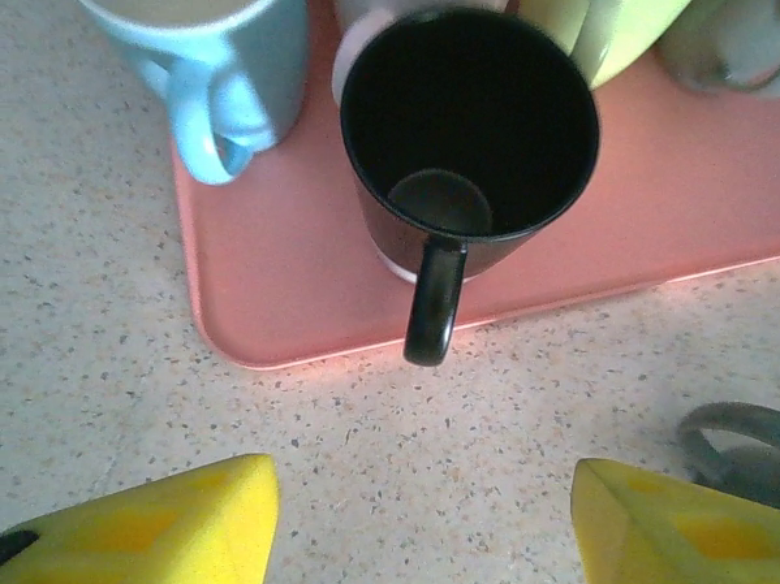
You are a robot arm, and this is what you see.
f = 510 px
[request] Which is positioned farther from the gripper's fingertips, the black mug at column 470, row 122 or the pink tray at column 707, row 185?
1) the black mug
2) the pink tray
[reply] 2)
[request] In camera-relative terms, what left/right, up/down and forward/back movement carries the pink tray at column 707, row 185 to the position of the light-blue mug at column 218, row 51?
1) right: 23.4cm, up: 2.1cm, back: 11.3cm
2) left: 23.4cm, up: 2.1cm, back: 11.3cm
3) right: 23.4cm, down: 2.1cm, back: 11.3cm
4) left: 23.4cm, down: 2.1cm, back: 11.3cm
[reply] 2)
